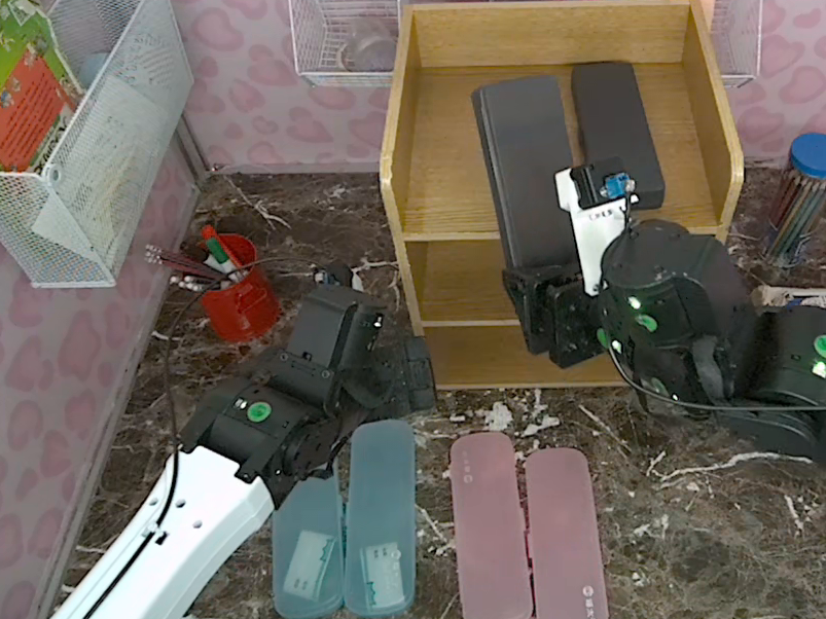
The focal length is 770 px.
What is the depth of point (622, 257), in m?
0.457
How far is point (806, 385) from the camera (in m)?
0.427
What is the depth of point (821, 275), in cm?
110.2
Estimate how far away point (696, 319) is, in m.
0.442
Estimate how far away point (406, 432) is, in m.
0.938
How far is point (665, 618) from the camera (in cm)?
81.1
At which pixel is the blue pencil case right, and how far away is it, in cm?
(382, 454), 91.4 cm
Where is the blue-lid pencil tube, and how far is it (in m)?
(818, 159), 0.964 m
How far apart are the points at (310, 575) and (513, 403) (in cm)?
30.2
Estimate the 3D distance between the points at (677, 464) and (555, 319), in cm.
46.1
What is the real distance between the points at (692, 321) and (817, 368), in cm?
7.4
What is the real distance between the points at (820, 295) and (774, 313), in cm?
60.6
